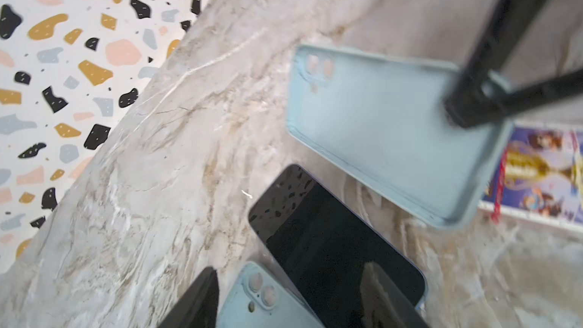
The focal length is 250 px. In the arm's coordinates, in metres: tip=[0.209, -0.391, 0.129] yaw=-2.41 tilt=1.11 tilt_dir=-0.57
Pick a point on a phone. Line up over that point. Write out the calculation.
Phone: pixel (332, 252)
Spot straight below the gripper: (365, 298)
Offset right in the image ≈ -0.019 m
Offset up in the image ≈ 0.029 m
Image right, in the arm's axes = (cos(yaw), sin(yaw)) = (cos(-2.41), sin(-2.41)) = (-0.744, -0.668)
Image up, in the arm's axes = (-sin(yaw), cos(yaw)) = (0.668, -0.744)
Move = offset right × image right + offset up × image up = -0.019 × (-0.744, -0.668) + 0.029 × (0.668, -0.744) = (0.034, -0.009) m
Target = tip + move = (0.209, -0.391) + (0.034, -0.009) = (0.243, -0.400) m
Distance to move = √(0.034² + (-0.009)²) = 0.035 m
Already lined up (within 0.02 m)? 0.035 ≥ 0.02, so no
